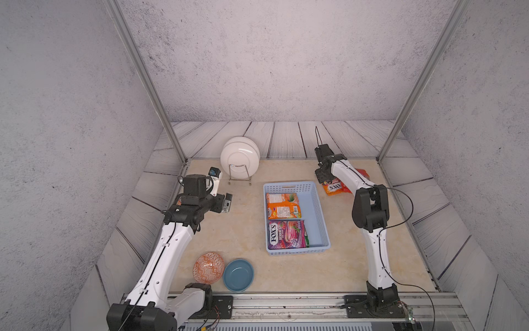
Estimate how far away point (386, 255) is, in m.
0.65
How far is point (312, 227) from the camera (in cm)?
94.3
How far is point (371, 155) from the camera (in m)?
1.26
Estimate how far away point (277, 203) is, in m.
0.99
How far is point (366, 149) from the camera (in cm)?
122.6
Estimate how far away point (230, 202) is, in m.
0.72
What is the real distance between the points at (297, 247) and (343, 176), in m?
0.33
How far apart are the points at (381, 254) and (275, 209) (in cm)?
46.6
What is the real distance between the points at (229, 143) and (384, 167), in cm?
92.6
